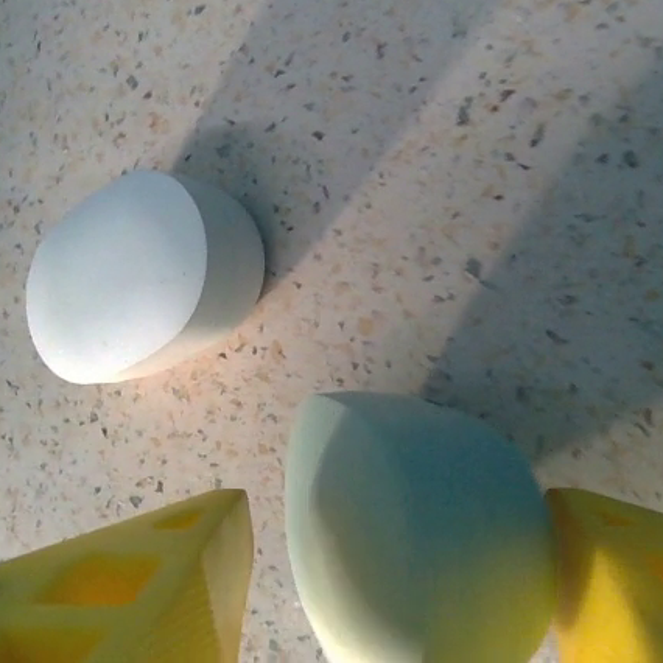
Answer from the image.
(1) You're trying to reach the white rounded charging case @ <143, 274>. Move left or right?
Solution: left
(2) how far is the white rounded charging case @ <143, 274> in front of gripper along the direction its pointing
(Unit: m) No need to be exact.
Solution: 0.05 meters
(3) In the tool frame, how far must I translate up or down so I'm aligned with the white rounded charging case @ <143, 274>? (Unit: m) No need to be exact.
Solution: 0.02 meters up
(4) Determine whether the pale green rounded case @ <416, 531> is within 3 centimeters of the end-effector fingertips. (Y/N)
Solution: Y
